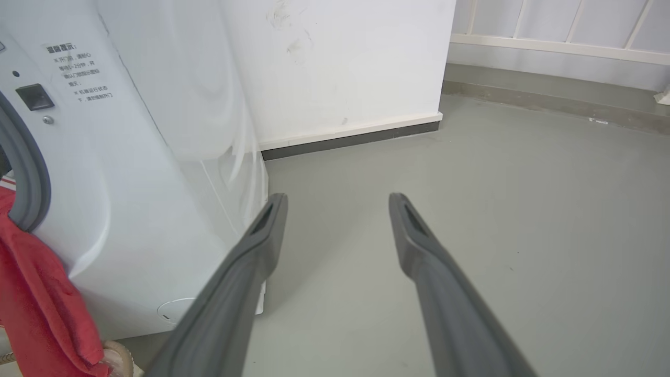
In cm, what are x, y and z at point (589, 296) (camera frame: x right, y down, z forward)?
(52.8, 22.7, 50.5)

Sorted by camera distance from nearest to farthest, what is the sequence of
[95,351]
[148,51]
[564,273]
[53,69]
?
[53,69] → [148,51] → [95,351] → [564,273]

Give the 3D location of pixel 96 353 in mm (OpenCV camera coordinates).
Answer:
(-342, 243, 354)

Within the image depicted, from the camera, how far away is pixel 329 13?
72.2 centimetres

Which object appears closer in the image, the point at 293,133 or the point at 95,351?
the point at 95,351

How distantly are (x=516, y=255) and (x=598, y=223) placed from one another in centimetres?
26.2

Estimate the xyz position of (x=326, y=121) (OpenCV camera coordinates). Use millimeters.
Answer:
(-24, -232, 929)

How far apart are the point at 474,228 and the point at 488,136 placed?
0.48m

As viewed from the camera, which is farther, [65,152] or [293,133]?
[293,133]

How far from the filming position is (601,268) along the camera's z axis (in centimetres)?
54.5

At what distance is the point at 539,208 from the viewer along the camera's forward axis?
690 mm

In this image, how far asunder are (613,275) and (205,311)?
811 mm

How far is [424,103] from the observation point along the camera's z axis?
37.05 inches

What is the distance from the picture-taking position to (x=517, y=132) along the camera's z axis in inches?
38.40

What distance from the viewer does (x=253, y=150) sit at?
28.88 inches

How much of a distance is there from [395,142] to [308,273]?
62.0 cm

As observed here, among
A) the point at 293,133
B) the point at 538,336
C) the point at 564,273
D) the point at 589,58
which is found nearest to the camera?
the point at 538,336

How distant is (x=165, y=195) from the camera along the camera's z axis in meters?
0.29

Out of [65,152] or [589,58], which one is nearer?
[65,152]

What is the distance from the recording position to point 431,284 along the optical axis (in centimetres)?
7.7

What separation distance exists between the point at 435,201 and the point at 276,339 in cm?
53.8

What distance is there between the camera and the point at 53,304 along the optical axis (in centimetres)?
33.2

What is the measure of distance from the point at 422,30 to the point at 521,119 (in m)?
0.61
